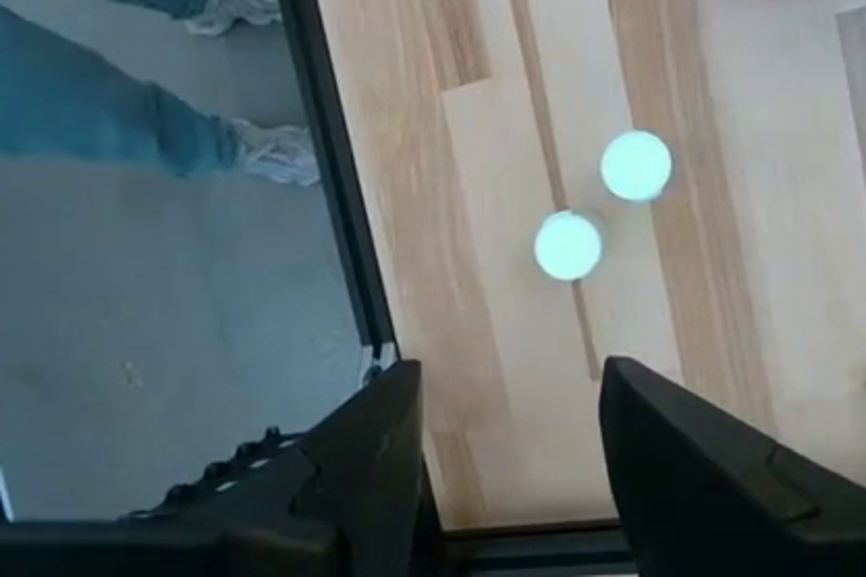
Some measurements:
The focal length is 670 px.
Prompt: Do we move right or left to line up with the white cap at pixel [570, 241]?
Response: right

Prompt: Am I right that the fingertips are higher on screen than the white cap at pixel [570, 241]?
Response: no

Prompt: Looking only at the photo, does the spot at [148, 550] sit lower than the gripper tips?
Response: yes

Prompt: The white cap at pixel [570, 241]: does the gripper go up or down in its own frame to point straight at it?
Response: down

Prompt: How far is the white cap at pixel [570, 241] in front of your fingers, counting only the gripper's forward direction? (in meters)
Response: 0.161 m

